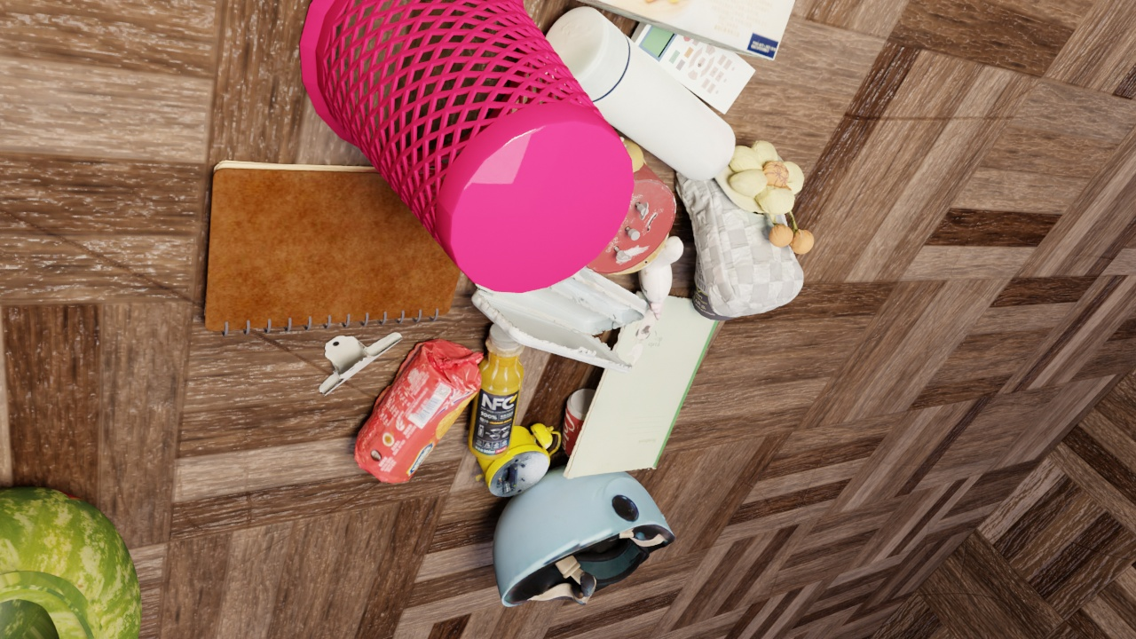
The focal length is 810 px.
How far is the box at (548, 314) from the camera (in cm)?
84.8
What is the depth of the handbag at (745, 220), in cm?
84.1
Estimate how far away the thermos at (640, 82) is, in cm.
72.5
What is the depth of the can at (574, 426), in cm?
105.4
